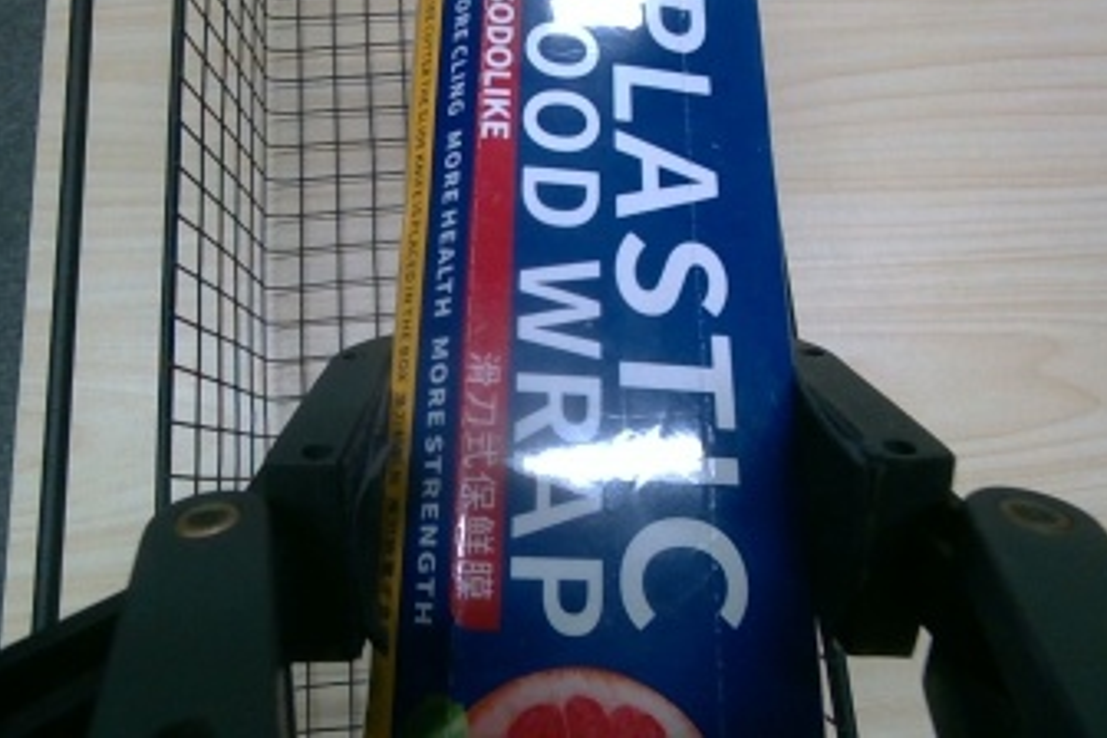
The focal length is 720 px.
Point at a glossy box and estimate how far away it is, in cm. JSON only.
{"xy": [597, 597], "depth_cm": 7.6}
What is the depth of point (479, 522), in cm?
7.8
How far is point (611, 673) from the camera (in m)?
0.074
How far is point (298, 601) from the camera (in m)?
0.074
